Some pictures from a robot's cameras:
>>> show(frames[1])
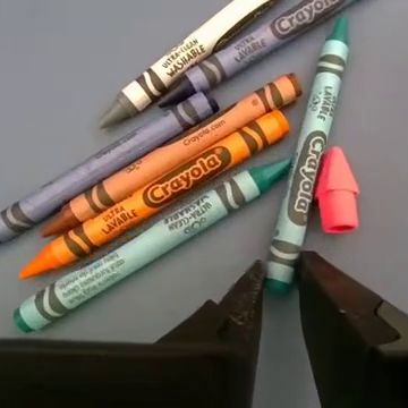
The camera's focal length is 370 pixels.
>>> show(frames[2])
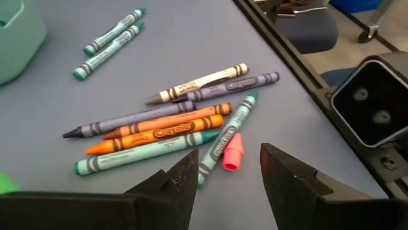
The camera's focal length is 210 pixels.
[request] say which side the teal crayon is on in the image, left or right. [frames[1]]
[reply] Left
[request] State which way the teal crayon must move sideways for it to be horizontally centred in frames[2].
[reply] Right
